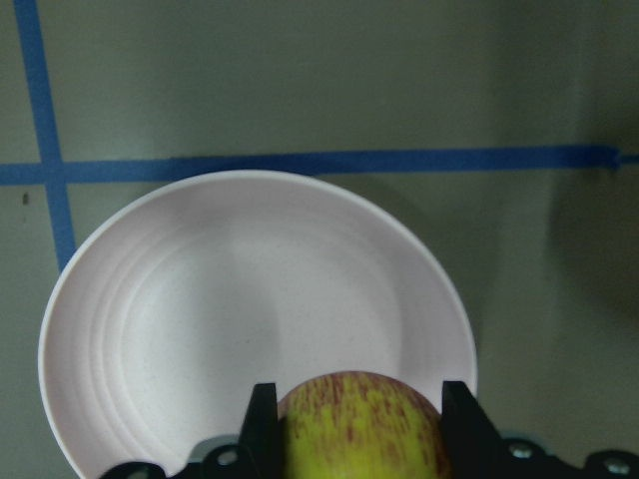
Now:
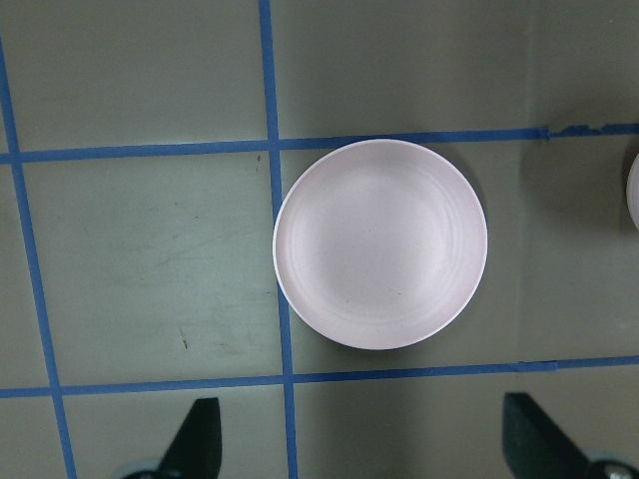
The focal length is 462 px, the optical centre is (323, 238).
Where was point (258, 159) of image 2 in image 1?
[23, 199]
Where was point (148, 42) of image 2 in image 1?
out of view
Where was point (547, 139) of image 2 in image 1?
[613, 167]
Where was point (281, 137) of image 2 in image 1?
[66, 158]
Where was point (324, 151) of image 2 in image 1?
[153, 186]
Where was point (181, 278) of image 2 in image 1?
out of view
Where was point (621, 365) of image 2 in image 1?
out of view
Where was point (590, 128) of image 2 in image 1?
out of view
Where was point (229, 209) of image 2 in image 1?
out of view
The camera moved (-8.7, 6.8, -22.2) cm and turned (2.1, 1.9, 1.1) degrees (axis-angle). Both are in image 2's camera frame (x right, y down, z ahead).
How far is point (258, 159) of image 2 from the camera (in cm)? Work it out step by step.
Match in image 1: (23, 199)
Lens distortion: small
Corrected for the turn = (23, 199) rotated by (-2.1, -1.9, -1.1) degrees = (1, 221)
Disparity in x = 1 - 258 = -257 px
Pixels from centre = 1 - 323 = -322 px
Depth = (focal length · move right - pixels from centre · move ahead) / disparity = (462 · (-8.7) - (-322) · (-22.2)) / (-257) = (-4019.4 - 7148.4) / (-257) = -11167.8 / (-257) = 43.5 cm
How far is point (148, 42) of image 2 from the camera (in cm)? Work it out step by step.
Match in image 1: out of view, so can't triangulate
Depth ≈ 41.4 cm
